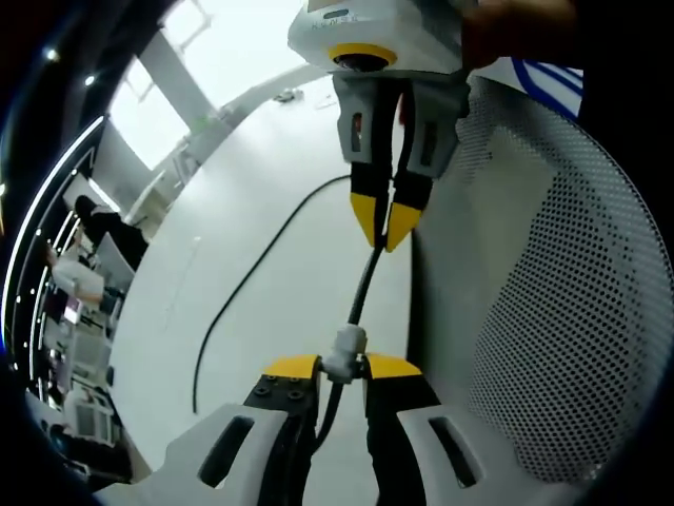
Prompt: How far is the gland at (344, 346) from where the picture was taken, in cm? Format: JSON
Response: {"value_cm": 10.9}

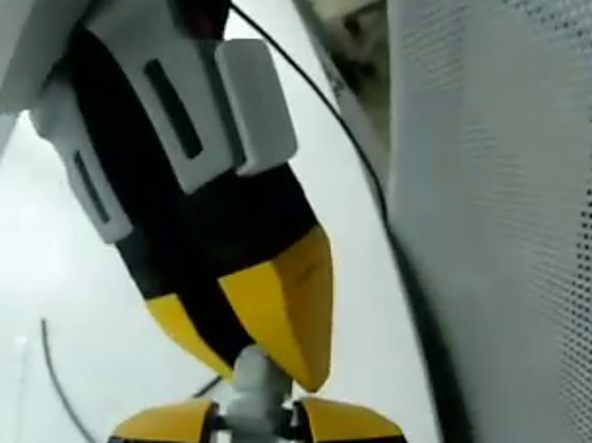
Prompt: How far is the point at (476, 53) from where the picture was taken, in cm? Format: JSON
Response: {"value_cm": 15.2}

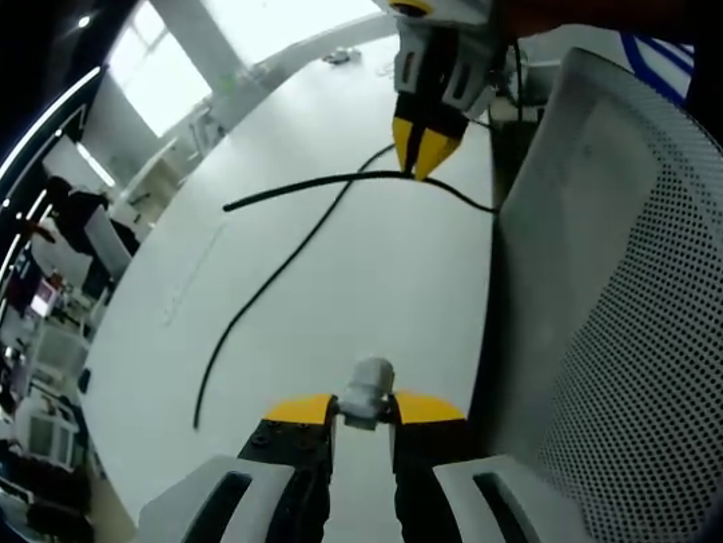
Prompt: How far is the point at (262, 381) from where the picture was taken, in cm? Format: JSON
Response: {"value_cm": 32.3}

